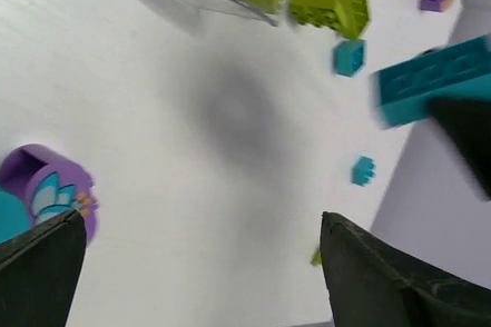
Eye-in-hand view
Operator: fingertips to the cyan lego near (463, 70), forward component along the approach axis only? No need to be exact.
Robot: approx. 10cm
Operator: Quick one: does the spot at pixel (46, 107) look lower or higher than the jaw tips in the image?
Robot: higher
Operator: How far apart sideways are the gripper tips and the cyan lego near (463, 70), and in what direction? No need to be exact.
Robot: right 13cm
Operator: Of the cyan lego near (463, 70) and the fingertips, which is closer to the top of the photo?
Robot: the cyan lego near (463, 70)
